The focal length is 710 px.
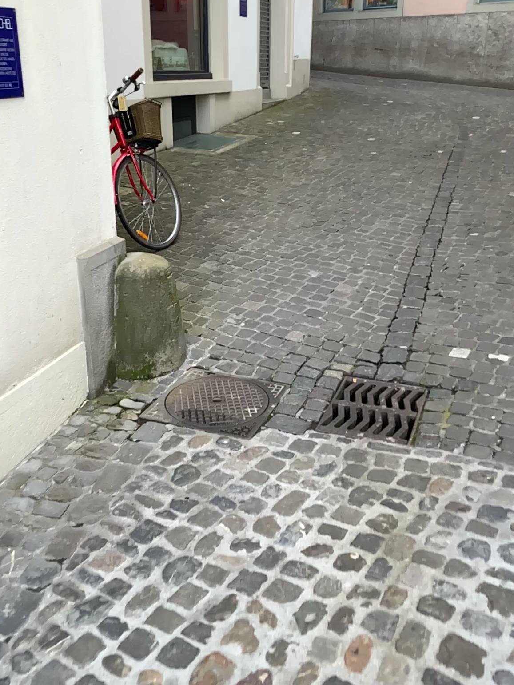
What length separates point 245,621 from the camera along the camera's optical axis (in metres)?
1.94

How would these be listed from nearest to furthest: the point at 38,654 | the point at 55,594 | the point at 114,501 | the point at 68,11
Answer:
the point at 38,654, the point at 55,594, the point at 114,501, the point at 68,11

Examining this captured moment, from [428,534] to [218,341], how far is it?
170cm

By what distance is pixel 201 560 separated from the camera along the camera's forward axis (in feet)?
7.12

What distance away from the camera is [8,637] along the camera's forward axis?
190 cm

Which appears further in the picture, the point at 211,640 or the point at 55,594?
the point at 55,594

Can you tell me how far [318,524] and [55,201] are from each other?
156cm

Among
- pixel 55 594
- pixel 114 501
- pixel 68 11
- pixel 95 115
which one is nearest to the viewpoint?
pixel 55 594

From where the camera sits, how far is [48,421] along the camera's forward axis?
2832 mm

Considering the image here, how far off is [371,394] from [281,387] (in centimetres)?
41

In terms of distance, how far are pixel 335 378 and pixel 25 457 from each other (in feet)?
4.70

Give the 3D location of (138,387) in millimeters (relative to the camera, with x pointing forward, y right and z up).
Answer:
(3232, -545, -209)

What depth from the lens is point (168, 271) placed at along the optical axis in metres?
3.68

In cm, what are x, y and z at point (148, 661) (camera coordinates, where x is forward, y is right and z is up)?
(181, -28, -82)

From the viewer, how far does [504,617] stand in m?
1.93

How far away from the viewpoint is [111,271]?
125 inches

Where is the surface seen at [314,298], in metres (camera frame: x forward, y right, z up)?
(4.16, 0.34, 0.26)

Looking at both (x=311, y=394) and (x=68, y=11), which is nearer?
(x=68, y=11)

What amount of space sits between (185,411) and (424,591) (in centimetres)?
136

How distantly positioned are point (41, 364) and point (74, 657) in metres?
1.22

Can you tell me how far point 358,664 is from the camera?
1.79m

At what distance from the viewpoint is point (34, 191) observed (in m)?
2.57
